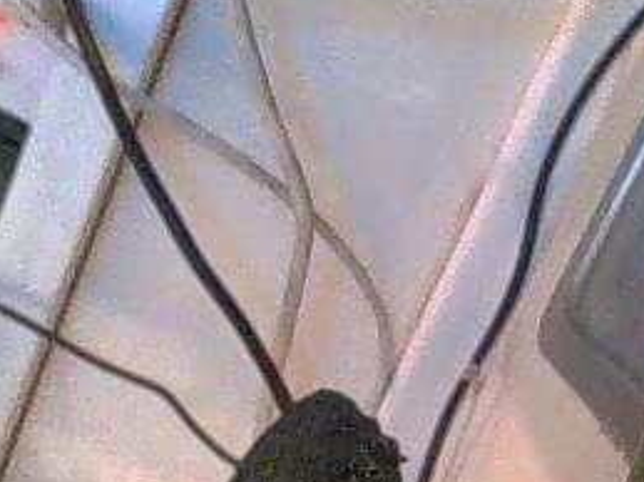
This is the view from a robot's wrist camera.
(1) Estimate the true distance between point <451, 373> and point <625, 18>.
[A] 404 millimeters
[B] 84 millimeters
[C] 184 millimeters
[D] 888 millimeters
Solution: C
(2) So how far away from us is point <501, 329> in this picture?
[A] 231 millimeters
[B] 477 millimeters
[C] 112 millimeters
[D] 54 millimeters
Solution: B
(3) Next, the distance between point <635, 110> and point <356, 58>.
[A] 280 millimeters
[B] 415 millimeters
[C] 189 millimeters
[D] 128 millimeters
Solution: D
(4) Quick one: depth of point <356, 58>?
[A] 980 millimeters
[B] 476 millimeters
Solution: B
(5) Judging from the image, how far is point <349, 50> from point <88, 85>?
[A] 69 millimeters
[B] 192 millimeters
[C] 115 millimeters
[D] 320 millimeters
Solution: C
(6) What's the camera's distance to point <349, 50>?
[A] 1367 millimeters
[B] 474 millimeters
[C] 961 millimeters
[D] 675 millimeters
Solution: B
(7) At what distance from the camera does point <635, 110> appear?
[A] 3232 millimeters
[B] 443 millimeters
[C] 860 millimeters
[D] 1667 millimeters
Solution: B
